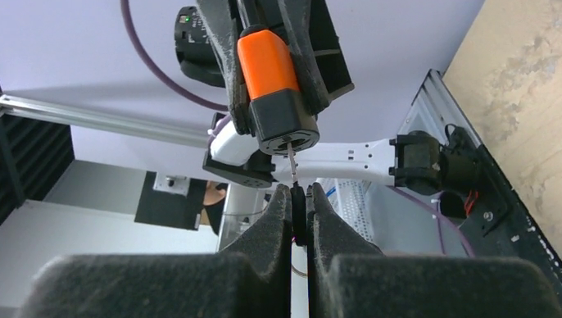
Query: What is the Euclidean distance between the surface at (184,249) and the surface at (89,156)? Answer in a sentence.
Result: The segment joining the surface at (184,249) and the surface at (89,156) has a length of 192 cm.
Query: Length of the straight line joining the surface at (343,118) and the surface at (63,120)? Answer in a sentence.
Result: The surface at (343,118) and the surface at (63,120) sit about 65 cm from each other.
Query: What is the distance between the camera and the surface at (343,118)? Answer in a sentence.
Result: In camera coordinates, the surface at (343,118) has a depth of 86 cm.
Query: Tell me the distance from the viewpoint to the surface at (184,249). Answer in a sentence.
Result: Seen from the camera, the surface at (184,249) lies at a depth of 295 cm.
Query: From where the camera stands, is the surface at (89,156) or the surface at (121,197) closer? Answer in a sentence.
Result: The nearer to the camera, of the surface at (89,156) and the surface at (121,197), is the surface at (89,156).
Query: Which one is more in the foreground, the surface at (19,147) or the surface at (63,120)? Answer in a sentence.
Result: Between the surface at (19,147) and the surface at (63,120), the one that comes first in depth is the surface at (63,120).
